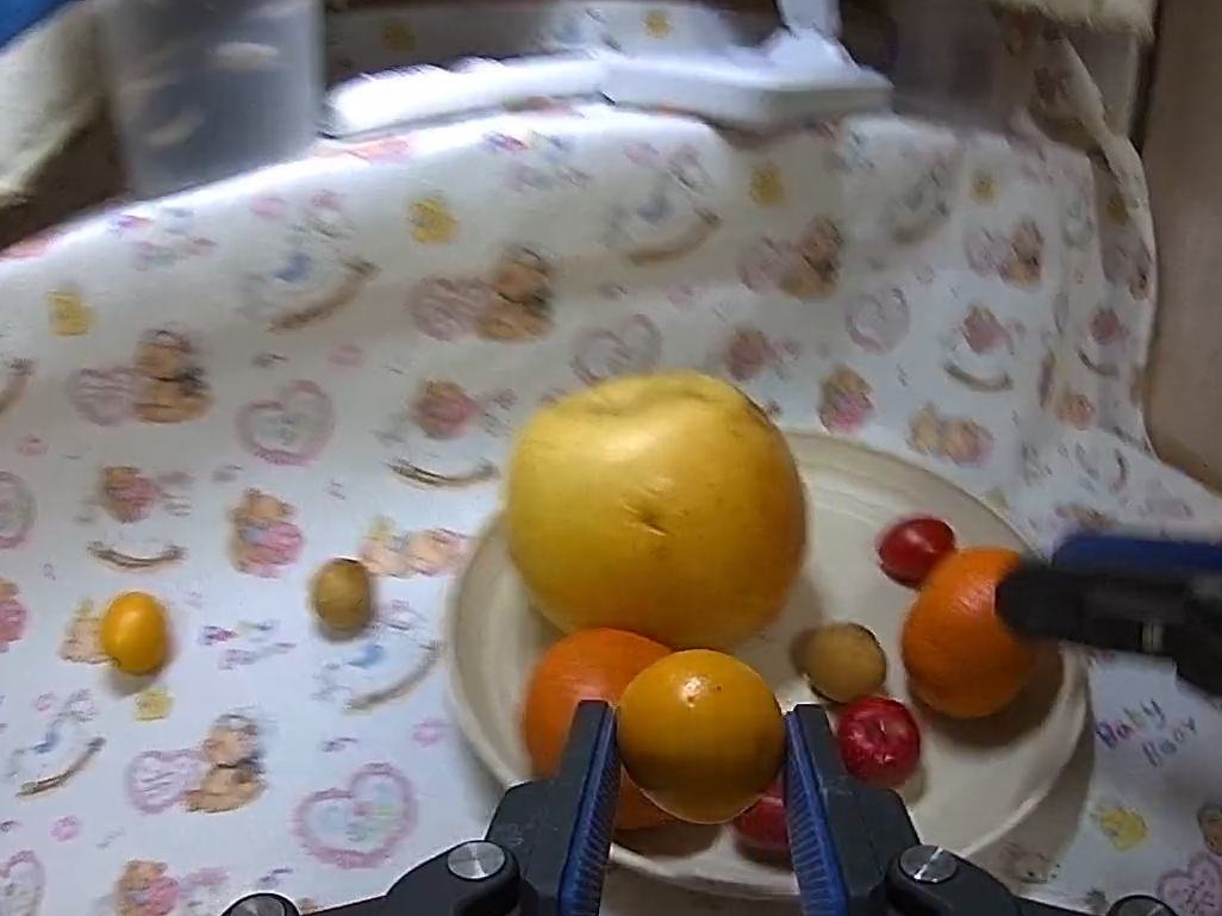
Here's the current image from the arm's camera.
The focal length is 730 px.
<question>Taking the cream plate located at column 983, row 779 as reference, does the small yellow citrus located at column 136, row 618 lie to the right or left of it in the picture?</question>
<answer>Left.</answer>
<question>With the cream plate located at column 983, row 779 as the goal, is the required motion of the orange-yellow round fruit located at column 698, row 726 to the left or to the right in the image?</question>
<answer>Right.</answer>
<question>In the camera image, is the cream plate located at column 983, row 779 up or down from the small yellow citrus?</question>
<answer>Down.</answer>
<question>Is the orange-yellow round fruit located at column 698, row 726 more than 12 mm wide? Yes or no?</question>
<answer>Yes.</answer>
